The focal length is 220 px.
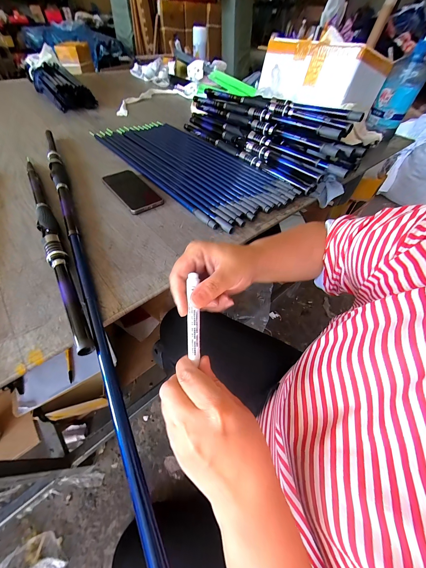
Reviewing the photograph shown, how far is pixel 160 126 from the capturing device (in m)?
0.74

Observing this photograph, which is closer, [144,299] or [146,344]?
[144,299]

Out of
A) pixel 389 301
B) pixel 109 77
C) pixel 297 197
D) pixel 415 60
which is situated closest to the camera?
pixel 389 301

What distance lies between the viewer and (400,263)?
0.744 feet

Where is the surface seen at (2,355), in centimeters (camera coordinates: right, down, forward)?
(-25.9, 8.8, 26.5)

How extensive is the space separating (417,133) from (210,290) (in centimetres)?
256.6

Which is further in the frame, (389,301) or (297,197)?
(297,197)

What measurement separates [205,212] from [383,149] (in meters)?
0.81

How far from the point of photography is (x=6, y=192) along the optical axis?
18.70 inches

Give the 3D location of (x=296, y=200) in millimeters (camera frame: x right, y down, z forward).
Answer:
(191, -191, 497)

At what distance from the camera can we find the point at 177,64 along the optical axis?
1.16 meters

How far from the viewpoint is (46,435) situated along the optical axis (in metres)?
0.71

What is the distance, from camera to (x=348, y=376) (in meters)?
0.22

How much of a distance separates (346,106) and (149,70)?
1167 mm

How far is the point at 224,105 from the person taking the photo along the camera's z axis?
2.284 feet

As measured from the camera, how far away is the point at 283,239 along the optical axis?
30.9 centimetres

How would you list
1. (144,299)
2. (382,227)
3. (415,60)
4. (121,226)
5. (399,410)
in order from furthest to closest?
(415,60) → (121,226) → (144,299) → (382,227) → (399,410)

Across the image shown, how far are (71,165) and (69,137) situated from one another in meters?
0.18

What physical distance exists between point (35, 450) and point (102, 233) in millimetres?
844

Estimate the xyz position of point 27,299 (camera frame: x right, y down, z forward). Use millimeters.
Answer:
(-273, 22, 317)

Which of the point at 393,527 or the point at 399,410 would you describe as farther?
the point at 399,410

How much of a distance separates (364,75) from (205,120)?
47.3 centimetres

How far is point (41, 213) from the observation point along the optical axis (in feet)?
1.31
